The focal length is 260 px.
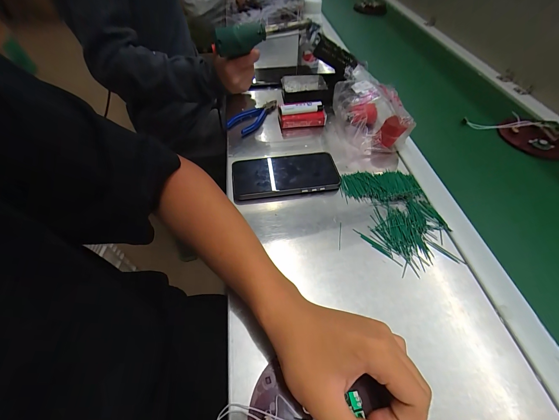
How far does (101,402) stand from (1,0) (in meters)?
0.704

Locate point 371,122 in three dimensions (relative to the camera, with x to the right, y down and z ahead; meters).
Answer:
(0.174, -0.167, 0.501)

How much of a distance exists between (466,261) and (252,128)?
16.02 inches

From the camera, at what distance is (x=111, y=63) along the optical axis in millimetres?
562

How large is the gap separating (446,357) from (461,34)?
1.069 m

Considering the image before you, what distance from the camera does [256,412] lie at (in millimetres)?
222

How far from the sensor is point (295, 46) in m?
0.555

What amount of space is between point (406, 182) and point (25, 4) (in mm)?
756

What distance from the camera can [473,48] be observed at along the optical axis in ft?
3.021

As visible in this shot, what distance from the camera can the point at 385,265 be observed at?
329 millimetres

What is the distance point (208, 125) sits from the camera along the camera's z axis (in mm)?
694

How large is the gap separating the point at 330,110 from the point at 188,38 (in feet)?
1.490

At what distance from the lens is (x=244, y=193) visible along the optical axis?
0.385 m

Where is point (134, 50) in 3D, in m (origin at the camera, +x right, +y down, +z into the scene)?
(-0.298, -0.328, 0.542)

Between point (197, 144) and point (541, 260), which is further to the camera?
point (197, 144)

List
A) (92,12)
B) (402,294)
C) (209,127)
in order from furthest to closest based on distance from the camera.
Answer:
(209,127), (92,12), (402,294)

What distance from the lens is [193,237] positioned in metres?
0.306

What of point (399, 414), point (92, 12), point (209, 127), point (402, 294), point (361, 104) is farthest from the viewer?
point (209, 127)

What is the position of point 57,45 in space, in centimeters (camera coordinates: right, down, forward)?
(-44.8, -33.3, 53.2)

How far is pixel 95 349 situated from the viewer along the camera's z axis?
28.6cm

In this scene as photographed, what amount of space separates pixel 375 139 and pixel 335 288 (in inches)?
11.00

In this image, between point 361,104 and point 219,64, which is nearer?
point 361,104

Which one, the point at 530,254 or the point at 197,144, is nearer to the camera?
the point at 530,254
